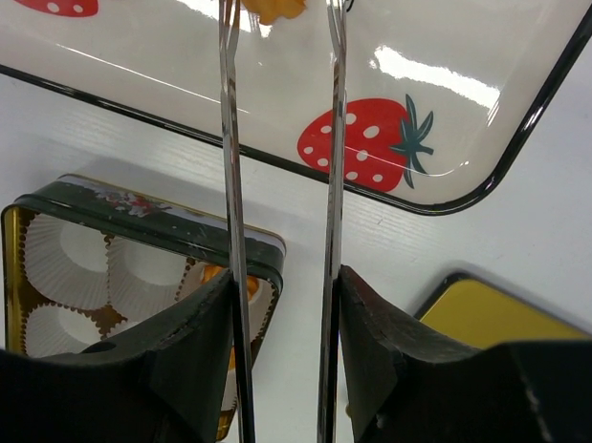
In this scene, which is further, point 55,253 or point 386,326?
point 55,253

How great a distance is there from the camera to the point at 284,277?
29.2cm

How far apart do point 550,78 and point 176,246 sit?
23.7cm

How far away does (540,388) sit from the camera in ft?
0.102

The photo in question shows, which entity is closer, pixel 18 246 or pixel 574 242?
pixel 18 246

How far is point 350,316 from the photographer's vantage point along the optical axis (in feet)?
0.363

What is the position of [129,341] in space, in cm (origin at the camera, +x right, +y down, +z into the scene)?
(-3.5, 2.5, 7.8)

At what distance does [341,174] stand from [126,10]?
15.6 centimetres

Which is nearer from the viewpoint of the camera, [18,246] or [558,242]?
[18,246]

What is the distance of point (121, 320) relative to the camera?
27.6cm

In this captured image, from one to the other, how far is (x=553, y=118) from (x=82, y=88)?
0.956 feet

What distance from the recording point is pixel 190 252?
8.89 inches

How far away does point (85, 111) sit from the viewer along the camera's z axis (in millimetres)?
241

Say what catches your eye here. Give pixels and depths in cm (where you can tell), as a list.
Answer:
- tray (136,52): 22.2 cm
- cookie (274,6)

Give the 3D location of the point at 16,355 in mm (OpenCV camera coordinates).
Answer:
(-30, 14, 40)

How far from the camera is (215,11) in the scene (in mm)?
212

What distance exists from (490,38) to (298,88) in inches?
4.44

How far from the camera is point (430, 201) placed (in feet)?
0.818
